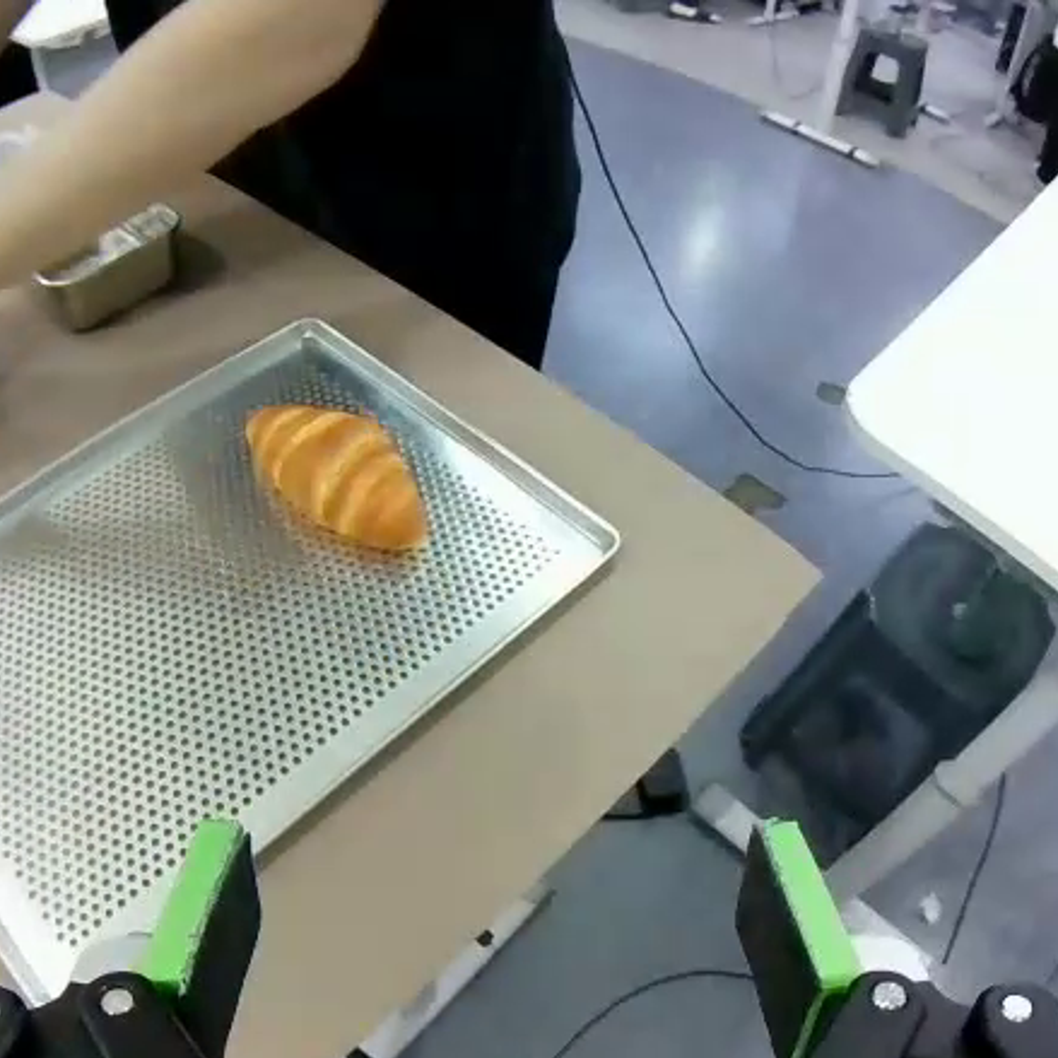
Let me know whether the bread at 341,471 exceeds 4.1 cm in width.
Yes.

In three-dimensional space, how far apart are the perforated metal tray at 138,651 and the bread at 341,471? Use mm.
From the perforated metal tray at 138,651 to the bread at 341,471 it is 155 mm.

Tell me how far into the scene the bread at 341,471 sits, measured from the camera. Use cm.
The bread at 341,471 sits 48.9 cm from the camera.

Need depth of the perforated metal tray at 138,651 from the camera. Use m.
From where the picture was taken, the perforated metal tray at 138,651 is about 0.463 m away.

